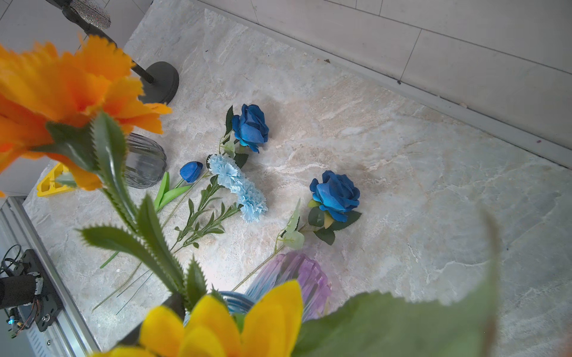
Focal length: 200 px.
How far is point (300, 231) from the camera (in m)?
0.339
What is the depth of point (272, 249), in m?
0.346
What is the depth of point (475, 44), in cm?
23.2
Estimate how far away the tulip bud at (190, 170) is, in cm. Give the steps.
Real size ≈ 4.5 cm
Opposite edges: (184, 180), (198, 161)
Size in the image = √((198 - 184)² + (180 - 161)²) = 24 px
Distance = focal length · real size / size in the image = 200 · 4.5 / 24 = 37.5 cm
